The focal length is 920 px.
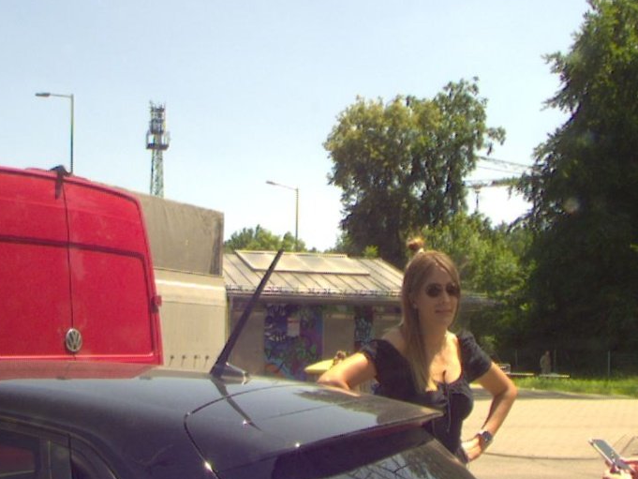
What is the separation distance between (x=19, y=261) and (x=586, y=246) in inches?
2082

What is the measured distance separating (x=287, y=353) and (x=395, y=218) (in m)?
37.6

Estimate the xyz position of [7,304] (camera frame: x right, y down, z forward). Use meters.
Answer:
(-1.76, 0.34, 5.01)

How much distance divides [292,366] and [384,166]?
3525 centimetres

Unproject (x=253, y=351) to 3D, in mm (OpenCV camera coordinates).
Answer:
(-2128, 3401, 28915)

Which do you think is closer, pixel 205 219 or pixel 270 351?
pixel 205 219

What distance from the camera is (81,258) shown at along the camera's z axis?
553 cm

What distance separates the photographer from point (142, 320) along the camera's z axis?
598 cm

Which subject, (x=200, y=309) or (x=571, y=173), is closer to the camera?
(x=200, y=309)

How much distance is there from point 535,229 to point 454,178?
1040cm

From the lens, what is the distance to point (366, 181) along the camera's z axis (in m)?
64.5

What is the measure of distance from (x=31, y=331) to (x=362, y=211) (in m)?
60.8

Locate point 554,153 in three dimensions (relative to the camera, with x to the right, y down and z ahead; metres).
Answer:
(13.12, -4.53, 54.69)

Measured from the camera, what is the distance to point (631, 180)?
52.8 meters

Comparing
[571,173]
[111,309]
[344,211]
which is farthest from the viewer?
[344,211]

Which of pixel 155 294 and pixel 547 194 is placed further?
pixel 547 194

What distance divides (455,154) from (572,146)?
43.0ft

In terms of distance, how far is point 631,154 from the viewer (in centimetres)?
5497

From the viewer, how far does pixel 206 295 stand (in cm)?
921

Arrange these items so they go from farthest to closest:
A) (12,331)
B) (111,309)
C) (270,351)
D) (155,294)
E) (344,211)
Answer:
(344,211) → (270,351) → (155,294) → (111,309) → (12,331)

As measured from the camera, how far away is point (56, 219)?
213 inches

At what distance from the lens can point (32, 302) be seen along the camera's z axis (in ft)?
16.9

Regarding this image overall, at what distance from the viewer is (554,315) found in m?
58.5
